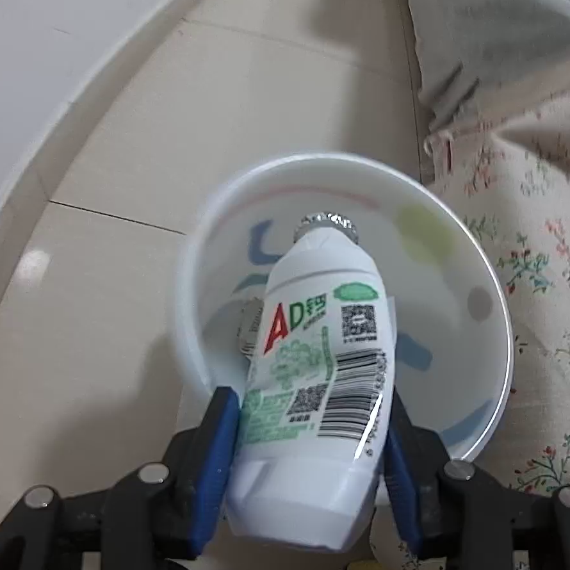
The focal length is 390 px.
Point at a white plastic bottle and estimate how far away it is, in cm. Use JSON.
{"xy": [321, 372], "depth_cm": 10.5}
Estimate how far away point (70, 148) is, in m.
0.48
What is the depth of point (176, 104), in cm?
60.9
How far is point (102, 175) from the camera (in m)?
0.51
